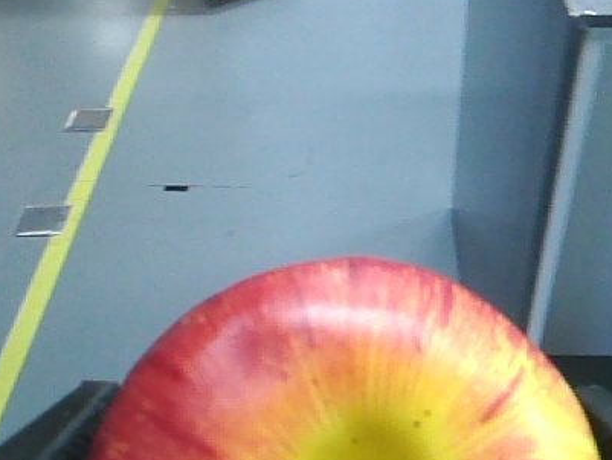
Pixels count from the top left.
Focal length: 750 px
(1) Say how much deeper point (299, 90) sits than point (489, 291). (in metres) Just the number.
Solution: 1.01
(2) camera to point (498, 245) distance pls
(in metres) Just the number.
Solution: 1.20
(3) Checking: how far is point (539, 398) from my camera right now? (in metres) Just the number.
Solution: 0.10
